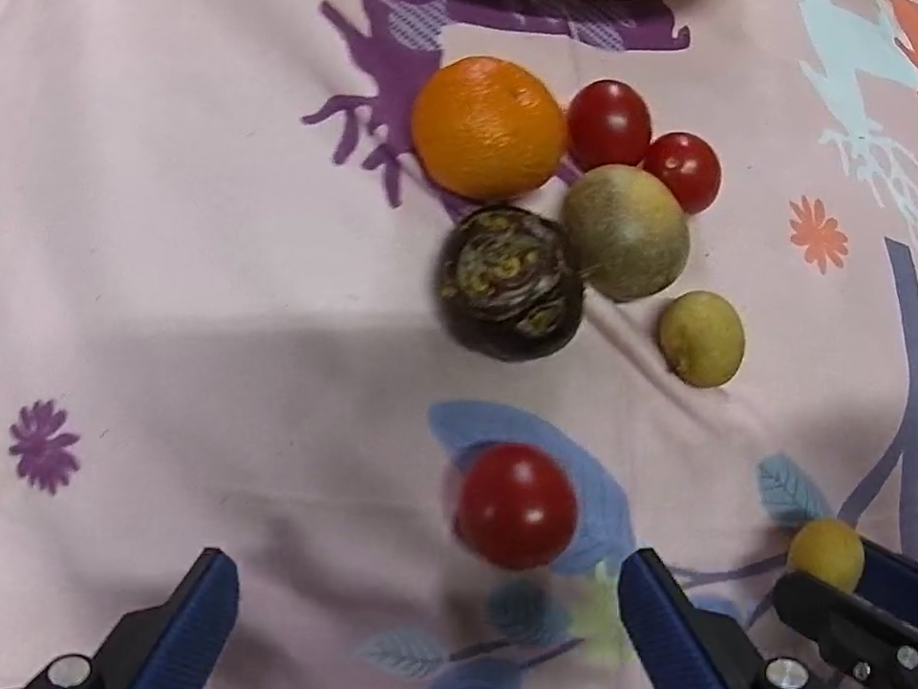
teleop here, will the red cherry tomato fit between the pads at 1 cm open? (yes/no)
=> No.
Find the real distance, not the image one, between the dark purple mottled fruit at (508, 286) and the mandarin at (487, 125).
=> Approx. 4.4 cm.
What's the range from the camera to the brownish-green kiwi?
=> Approx. 15.1 cm.
